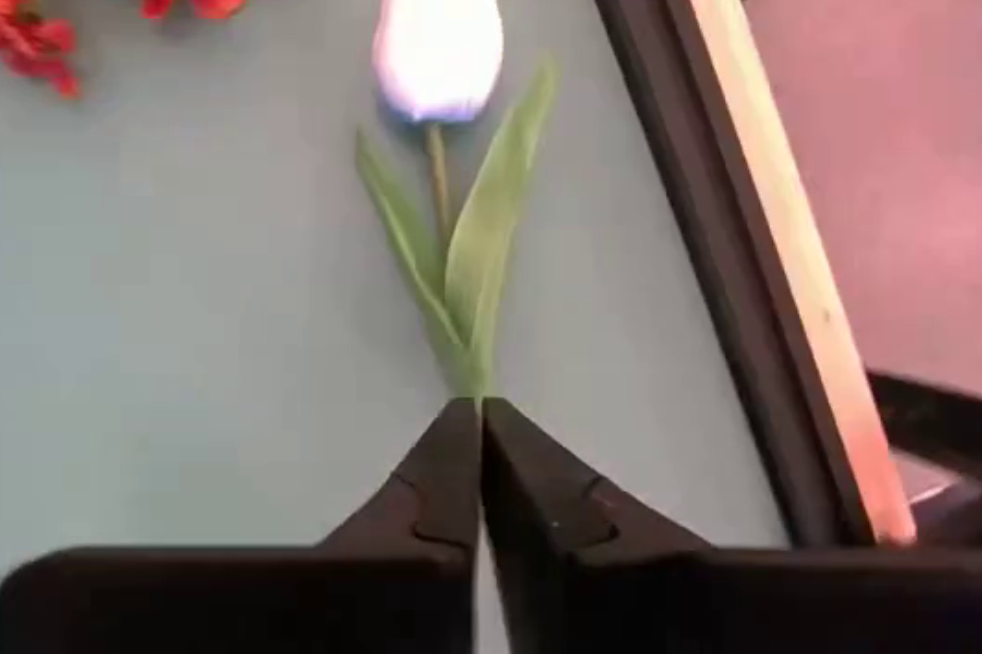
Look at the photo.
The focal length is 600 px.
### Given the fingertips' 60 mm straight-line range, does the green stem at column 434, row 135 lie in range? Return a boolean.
False

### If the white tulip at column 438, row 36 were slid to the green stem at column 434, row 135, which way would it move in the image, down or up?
Down.

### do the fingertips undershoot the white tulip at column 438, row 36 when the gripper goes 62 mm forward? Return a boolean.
True

